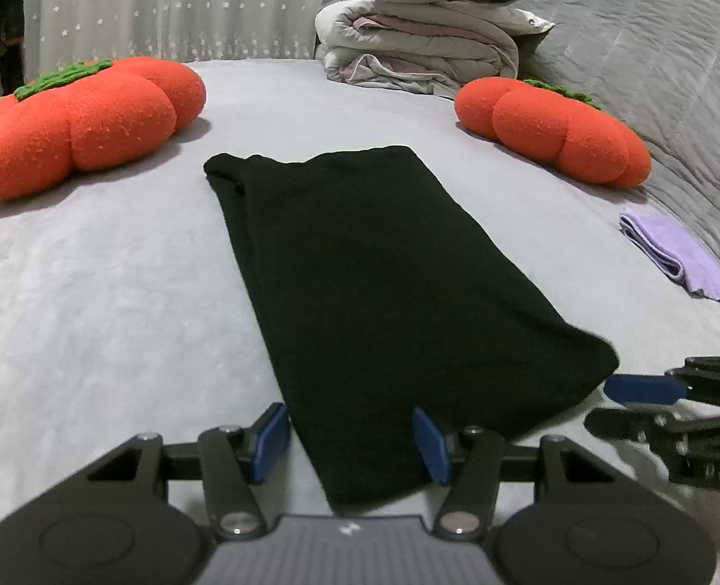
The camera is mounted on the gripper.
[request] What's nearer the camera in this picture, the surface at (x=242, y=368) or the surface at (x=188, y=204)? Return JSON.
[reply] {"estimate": "surface at (x=242, y=368)"}
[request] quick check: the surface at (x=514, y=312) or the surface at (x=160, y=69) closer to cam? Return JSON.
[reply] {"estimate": "surface at (x=514, y=312)"}
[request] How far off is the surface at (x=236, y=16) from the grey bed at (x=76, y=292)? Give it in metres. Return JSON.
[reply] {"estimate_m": 2.206}
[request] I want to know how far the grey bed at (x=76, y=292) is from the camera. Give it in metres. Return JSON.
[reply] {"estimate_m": 0.189}
